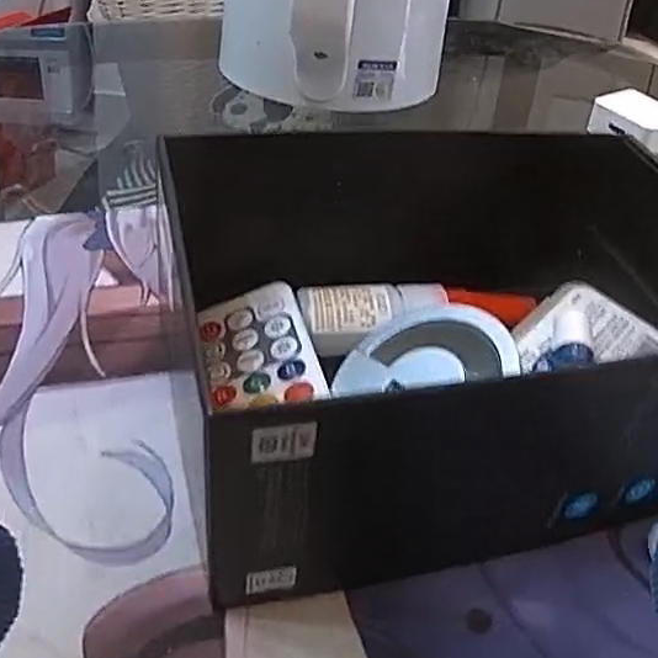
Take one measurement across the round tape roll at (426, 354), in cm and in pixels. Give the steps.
Real size ≈ 5.0 cm
Opposite edges: (345, 358), (510, 332)
Size in the image = sqrt((510 - 345)^2 + (358 - 332)^2) = 167 px
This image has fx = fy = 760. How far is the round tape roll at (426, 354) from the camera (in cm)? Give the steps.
Depth = focal length * real size / size in the image = 760 * 5.0 / 167 = 22.8 cm
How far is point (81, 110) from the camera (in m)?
0.405
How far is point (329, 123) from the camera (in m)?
0.427
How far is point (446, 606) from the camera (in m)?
0.188
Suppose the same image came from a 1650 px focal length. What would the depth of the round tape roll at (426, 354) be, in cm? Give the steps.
Depth = focal length * real size / size in the image = 1650 * 5.0 / 167 = 49.4 cm
